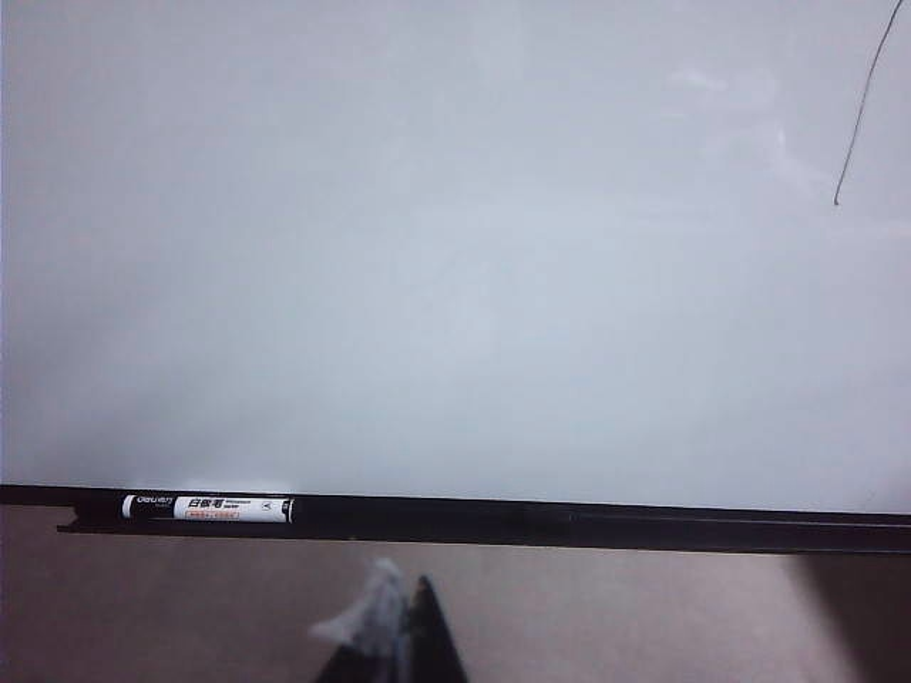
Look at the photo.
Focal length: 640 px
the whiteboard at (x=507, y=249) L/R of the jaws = right
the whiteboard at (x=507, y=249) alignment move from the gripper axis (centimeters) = right: 3.0, then down: 5.8
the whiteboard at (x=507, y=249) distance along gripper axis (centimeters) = 29.9
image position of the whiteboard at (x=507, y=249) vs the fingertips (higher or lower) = higher
